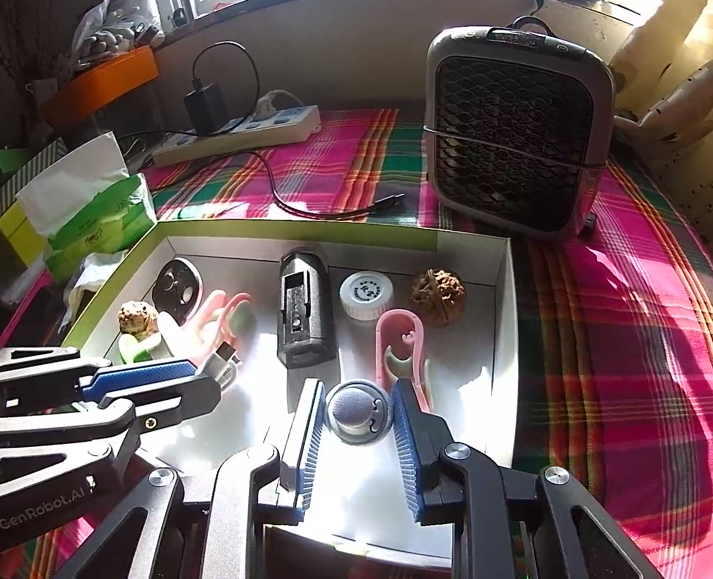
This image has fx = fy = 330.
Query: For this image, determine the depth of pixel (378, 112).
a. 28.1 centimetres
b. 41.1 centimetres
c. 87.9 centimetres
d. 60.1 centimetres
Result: b. 41.1 centimetres
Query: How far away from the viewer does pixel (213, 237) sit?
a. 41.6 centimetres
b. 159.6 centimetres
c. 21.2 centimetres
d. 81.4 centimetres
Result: c. 21.2 centimetres
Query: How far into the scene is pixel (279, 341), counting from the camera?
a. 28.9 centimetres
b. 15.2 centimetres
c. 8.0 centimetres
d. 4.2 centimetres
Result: b. 15.2 centimetres
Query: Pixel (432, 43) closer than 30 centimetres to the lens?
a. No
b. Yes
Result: b. Yes
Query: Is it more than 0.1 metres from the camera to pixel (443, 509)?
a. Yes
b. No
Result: b. No
